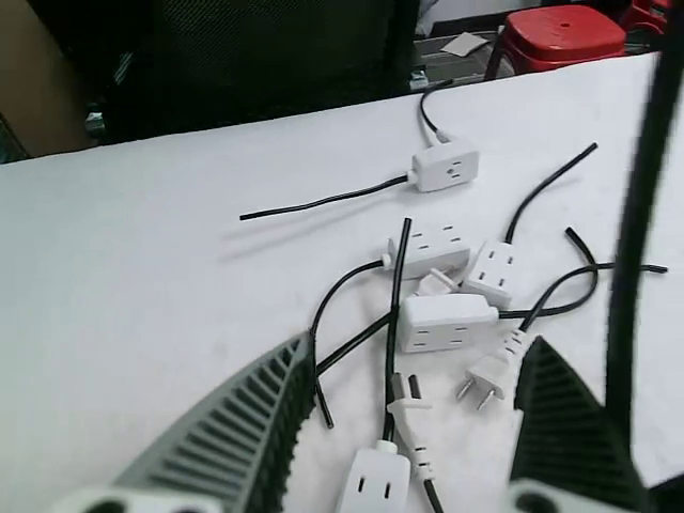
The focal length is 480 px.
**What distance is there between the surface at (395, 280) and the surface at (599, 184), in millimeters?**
170

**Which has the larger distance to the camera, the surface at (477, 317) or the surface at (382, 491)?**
surface at (477, 317)

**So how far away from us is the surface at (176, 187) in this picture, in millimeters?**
348

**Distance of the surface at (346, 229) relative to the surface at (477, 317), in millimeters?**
106

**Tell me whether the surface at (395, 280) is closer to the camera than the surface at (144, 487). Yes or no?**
No

